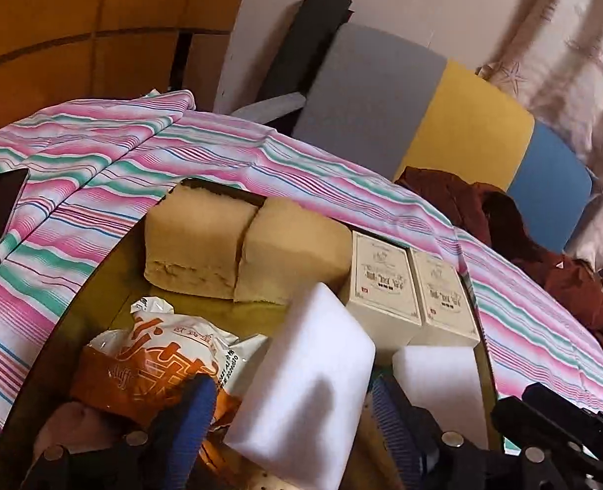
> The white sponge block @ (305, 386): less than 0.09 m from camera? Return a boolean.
False
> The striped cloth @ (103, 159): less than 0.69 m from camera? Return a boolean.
True
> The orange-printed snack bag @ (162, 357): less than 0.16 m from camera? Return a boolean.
True
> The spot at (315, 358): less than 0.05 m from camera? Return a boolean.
False
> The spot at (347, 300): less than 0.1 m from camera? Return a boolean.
False
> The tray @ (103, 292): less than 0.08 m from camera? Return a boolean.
False
